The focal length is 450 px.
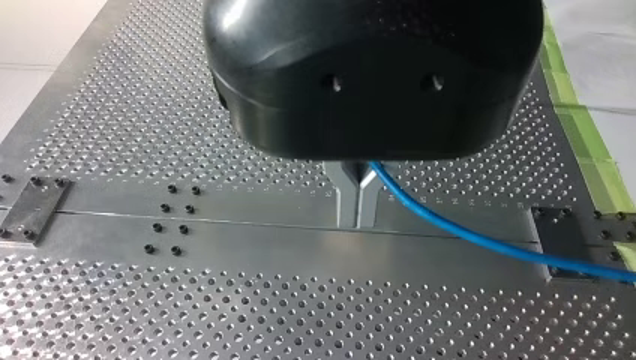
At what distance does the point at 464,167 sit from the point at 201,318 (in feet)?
1.253

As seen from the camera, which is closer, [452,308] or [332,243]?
[452,308]

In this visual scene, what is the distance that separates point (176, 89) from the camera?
2.328ft

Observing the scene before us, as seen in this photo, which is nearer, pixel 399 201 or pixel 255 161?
pixel 399 201

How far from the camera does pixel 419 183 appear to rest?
0.591 meters

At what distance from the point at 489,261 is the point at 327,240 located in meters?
0.185

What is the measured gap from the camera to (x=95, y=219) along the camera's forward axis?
1.780ft

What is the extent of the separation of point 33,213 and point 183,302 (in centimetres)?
22.7

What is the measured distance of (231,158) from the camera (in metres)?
0.615

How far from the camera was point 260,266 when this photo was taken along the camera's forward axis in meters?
0.506

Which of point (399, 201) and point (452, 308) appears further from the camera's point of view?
point (399, 201)

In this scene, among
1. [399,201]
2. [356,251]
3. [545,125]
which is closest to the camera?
[356,251]

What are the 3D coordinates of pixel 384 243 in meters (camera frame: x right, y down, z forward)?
(0.072, 0.058, 0.529)

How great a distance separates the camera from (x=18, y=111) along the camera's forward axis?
0.704 m

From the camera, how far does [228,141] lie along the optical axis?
635 millimetres

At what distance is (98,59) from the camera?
0.755 m

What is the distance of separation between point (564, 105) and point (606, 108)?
0.212 feet

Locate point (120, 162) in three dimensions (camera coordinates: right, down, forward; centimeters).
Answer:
(-26.8, -4.2, 60.5)

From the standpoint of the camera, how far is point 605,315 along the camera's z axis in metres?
0.477

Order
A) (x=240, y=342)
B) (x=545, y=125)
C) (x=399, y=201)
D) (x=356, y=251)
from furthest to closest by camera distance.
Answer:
(x=545, y=125) > (x=399, y=201) > (x=356, y=251) > (x=240, y=342)

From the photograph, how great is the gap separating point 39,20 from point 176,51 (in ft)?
1.088

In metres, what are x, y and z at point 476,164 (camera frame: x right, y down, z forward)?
(0.207, -0.040, 0.616)

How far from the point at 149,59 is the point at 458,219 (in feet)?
1.829
